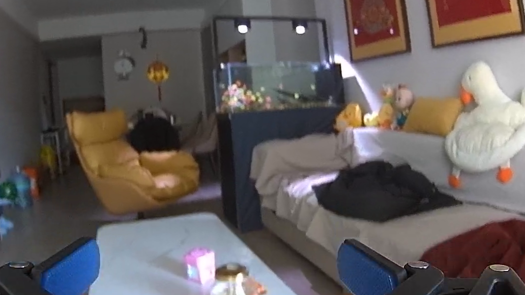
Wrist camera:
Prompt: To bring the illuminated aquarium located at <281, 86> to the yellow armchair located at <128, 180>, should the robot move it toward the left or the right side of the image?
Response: Left.

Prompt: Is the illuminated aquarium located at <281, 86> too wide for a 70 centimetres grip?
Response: No.

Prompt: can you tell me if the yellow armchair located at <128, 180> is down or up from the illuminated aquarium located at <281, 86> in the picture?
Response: Down.

